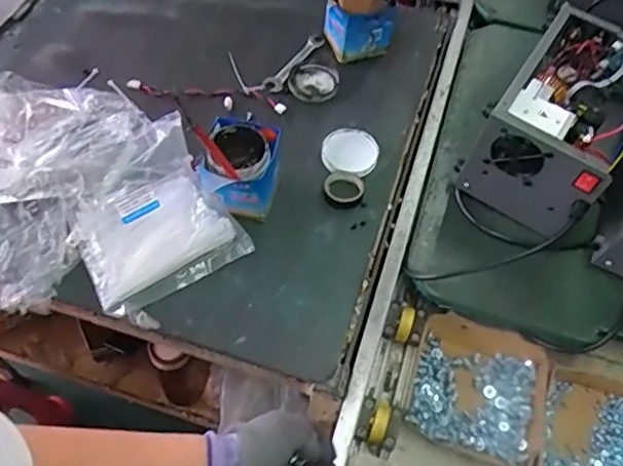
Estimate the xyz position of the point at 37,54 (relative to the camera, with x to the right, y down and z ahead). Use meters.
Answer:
(-0.470, -0.306, 0.987)

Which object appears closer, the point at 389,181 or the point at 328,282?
the point at 328,282

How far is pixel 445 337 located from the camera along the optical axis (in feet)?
2.68

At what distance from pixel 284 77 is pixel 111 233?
40.2 cm

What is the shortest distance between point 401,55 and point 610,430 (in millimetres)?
692

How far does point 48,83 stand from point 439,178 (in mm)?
652

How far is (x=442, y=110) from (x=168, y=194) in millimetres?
472

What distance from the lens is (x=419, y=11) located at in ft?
3.79

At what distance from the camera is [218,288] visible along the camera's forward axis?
776mm

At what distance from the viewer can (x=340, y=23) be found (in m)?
0.95

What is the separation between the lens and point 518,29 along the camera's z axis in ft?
3.50

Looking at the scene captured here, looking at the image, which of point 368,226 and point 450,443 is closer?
point 450,443

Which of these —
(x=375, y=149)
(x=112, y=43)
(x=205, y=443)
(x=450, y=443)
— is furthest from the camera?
(x=112, y=43)

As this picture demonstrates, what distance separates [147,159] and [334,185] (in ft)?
0.89

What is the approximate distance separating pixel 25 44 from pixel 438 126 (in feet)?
2.37

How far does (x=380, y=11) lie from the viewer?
3.068 ft

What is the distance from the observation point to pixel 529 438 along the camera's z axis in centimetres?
73.5

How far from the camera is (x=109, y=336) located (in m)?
1.07

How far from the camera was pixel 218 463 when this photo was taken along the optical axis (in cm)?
47.5

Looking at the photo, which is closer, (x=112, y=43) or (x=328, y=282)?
(x=328, y=282)

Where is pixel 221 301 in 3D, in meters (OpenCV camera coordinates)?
(-0.120, 0.091, 0.766)

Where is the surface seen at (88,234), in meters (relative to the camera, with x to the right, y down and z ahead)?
(-0.298, 0.002, 0.770)

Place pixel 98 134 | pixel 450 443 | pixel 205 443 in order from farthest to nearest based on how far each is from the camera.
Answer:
pixel 98 134 > pixel 450 443 > pixel 205 443
